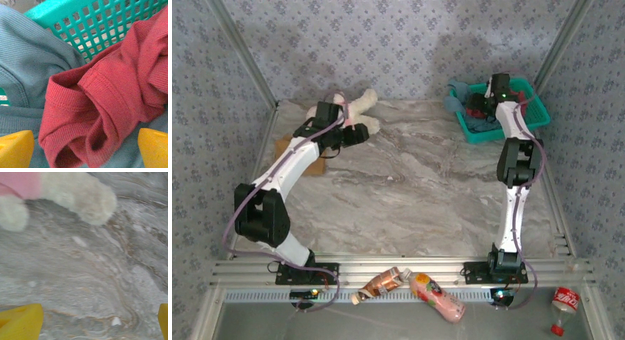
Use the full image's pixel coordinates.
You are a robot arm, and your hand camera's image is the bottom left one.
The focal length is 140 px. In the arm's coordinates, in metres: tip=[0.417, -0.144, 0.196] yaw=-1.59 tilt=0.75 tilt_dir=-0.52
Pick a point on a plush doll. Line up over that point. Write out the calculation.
Plush doll: at (86, 197)
Where the gripper would land: (60, 295)
Offset right in the image ≈ 0.017 m
Offset up in the image ≈ 0.143 m
Image right, in the arm's axes = (cos(yaw), sin(yaw)) = (cos(-1.59), sin(-1.59)) = (-0.019, -1.000)
Image up, in the arm's axes = (-sin(yaw), cos(yaw)) = (1.000, -0.019)
Move = offset right · image right + offset up · image up = 0.017 · (-0.019, -1.000) + 0.143 · (1.000, -0.019) = (0.143, -0.020) m
Target = tip + move = (0.417, -0.144) + (0.143, -0.020) = (0.560, -0.164) m
Length of the move = √(0.143² + (-0.020)²) = 0.144 m
Lined up already (within 0.02 m)? 0.144 ≥ 0.02, so no
